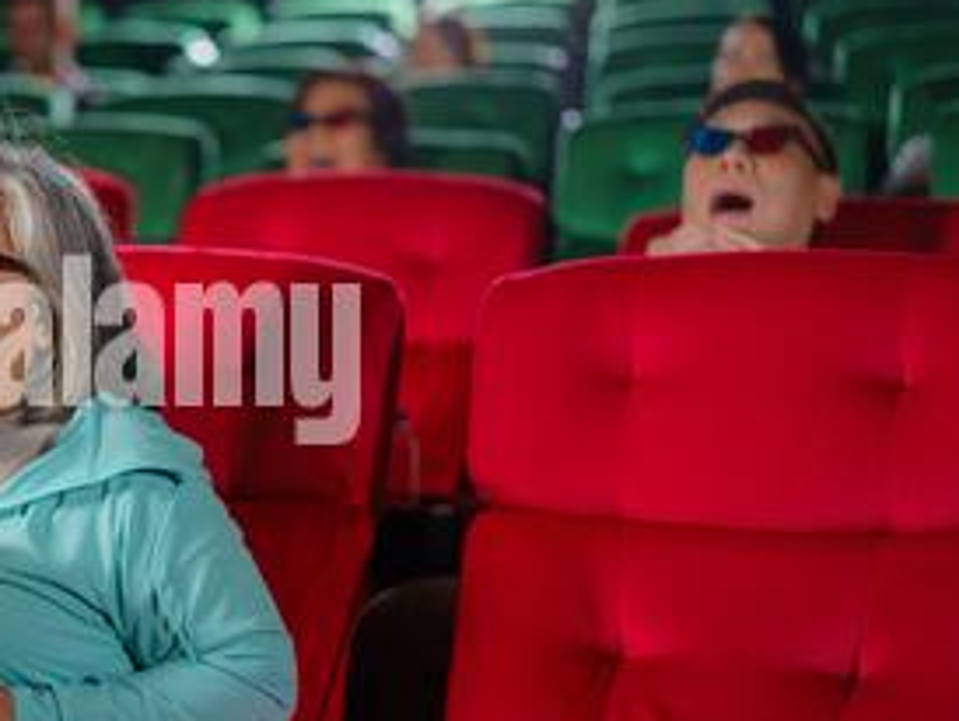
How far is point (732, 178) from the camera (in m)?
3.025
